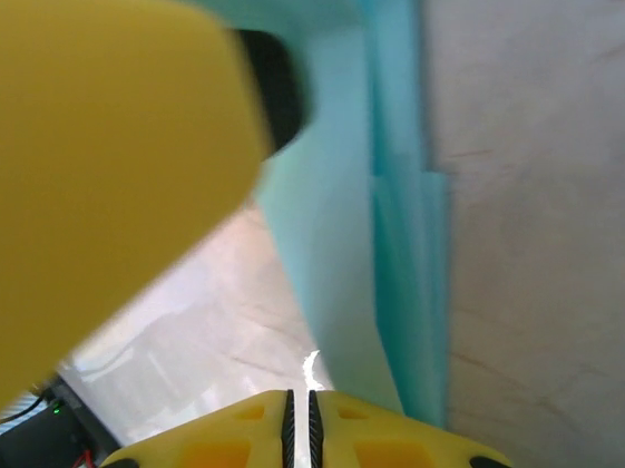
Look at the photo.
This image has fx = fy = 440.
Of the point at [607, 344] and the point at [186, 382], the camera is farther from the point at [186, 382].
Looking through the camera, the point at [137, 408] is about 23.8 centimetres away.
The point at [383, 269] and the point at [147, 321] differ in depth, and the closer of them is the point at [383, 269].
The camera sees the point at [275, 435] at a depth of 6.7 centimetres.
